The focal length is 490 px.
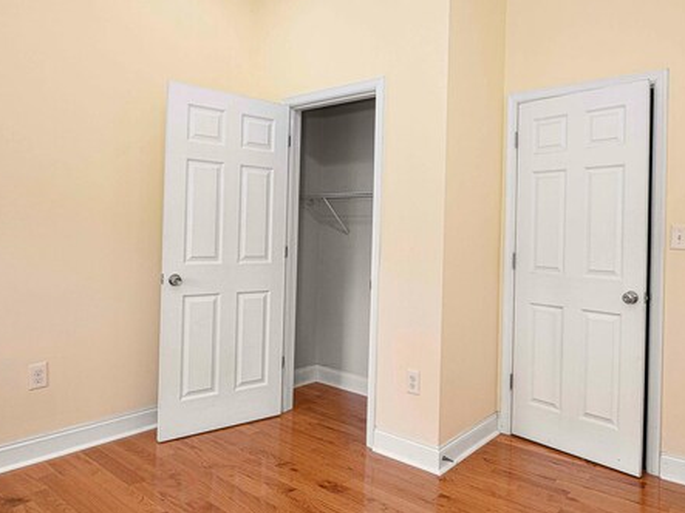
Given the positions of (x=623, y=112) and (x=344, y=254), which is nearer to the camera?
(x=623, y=112)

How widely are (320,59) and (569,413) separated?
258 centimetres

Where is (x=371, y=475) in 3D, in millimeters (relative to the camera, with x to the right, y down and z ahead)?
(157, 1084, 2478)

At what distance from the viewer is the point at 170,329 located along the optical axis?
292 centimetres

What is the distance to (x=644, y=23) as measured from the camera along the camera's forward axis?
7.92 feet

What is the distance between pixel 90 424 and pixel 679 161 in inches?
135

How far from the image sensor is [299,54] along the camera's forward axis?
10.6 ft

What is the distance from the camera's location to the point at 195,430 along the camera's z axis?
2.99 meters

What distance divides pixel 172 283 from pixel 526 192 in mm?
2122

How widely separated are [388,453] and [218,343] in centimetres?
119

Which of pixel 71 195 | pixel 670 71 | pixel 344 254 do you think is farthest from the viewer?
pixel 344 254

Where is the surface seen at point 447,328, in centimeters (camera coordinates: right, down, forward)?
(56, 38, 255)

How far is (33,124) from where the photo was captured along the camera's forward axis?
104 inches

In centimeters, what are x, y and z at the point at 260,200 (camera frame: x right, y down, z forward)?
(-50, -36, 318)

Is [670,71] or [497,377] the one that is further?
[497,377]

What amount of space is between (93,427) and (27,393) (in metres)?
0.39

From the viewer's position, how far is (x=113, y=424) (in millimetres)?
2983

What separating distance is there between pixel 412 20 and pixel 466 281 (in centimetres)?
146

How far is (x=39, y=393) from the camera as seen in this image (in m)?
2.73

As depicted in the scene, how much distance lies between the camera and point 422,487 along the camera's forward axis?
7.68ft

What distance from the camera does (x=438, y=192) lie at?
2512 millimetres

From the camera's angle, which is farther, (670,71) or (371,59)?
(371,59)

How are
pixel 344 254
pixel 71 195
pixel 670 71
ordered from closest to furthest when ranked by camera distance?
pixel 670 71, pixel 71 195, pixel 344 254
